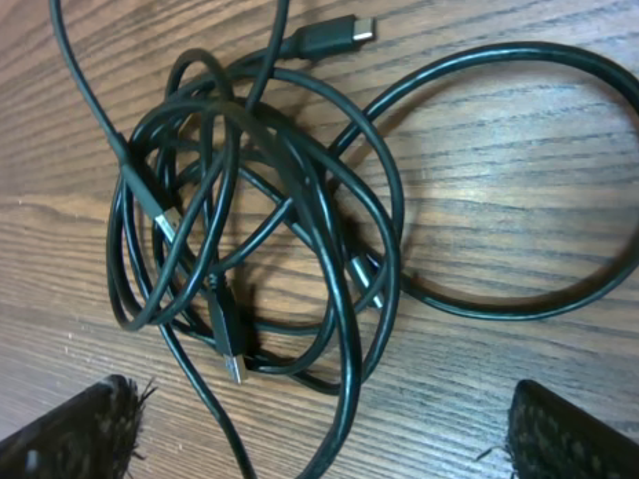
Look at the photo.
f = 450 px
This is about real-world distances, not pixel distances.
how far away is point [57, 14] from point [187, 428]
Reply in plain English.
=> Roughly 20.0 cm.
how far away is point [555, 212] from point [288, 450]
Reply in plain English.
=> Roughly 15.2 cm.
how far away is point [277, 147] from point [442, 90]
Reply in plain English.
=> Roughly 6.6 cm.
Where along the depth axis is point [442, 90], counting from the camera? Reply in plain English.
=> Point [442, 90] sits about 15.0 cm away.
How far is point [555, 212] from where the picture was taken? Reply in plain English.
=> Roughly 13.9 cm.
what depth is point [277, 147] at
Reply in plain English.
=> The camera is 12.1 cm from point [277, 147].
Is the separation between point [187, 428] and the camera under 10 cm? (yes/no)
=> No.
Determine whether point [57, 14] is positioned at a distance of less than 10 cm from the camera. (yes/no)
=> No.
